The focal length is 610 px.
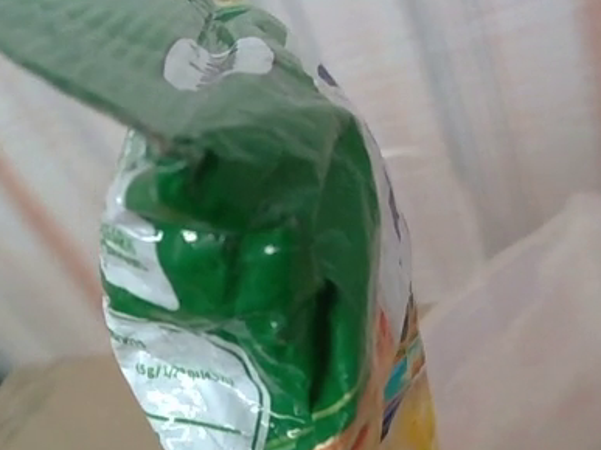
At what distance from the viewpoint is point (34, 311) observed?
2.718 ft

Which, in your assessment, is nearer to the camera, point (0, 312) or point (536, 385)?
point (536, 385)

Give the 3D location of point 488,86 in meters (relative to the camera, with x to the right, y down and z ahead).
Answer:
(0.157, -0.116, 0.519)

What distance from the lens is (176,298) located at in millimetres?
63

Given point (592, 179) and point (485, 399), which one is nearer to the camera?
point (485, 399)

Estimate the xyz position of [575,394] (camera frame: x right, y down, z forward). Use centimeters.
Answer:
(17.9, 11.1, 39.4)

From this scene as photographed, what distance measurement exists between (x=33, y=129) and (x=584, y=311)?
0.546 metres

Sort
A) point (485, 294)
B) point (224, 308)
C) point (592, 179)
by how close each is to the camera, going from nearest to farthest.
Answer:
1. point (224, 308)
2. point (485, 294)
3. point (592, 179)

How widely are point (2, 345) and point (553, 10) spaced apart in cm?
83.9

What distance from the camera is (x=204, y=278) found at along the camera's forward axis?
6.2cm

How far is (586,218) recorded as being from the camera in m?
0.327

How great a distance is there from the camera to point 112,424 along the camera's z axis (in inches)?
28.94

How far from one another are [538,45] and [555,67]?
0.024 meters

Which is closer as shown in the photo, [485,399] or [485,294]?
[485,294]

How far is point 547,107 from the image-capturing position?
521 millimetres

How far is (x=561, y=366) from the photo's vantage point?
37.0 centimetres

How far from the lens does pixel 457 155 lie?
0.565 meters

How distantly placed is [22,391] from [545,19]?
0.812 metres

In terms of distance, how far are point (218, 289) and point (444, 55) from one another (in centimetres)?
48.8

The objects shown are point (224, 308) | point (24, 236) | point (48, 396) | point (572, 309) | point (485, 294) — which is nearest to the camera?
point (224, 308)

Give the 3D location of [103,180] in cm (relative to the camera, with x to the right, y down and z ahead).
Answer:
(-21.4, -4.8, 66.2)

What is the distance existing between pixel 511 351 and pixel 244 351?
0.320 m

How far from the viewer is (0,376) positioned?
0.930 metres
